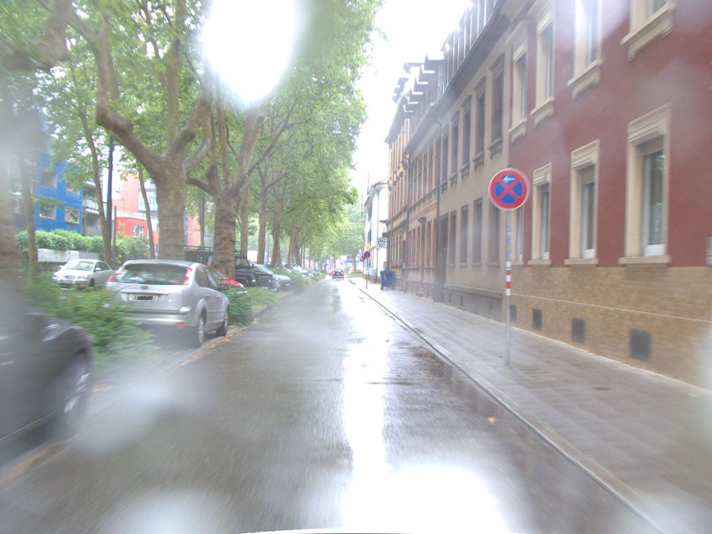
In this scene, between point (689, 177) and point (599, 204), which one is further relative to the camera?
point (599, 204)

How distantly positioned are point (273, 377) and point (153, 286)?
3.82 metres

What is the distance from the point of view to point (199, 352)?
12.1 metres

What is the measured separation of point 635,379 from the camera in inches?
355

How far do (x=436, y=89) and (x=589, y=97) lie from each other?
12.3 feet

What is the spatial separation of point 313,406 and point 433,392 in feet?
5.57

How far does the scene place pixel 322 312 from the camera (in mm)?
22602

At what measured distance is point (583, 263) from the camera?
13148 millimetres

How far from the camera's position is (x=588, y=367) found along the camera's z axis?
401 inches

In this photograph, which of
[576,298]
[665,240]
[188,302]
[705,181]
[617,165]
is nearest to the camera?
[705,181]

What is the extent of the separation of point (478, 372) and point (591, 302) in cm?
323

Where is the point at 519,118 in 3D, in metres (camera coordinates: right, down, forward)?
(4.15, -3.61, 18.32)

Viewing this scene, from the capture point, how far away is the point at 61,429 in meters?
6.09

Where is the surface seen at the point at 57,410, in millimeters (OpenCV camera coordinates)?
(-2428, 1116, 5835)

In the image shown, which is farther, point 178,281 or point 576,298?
point 576,298

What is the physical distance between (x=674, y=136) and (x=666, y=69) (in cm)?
98

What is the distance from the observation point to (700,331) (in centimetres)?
875

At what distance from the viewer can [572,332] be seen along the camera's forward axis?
1347 cm

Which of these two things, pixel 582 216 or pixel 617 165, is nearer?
pixel 617 165

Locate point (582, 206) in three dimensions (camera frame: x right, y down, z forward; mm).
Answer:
(4246, -1090, 13513)

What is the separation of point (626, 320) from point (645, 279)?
78 centimetres

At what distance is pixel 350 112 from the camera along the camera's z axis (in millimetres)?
45097

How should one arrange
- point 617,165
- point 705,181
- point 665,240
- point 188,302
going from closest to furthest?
point 705,181, point 665,240, point 617,165, point 188,302
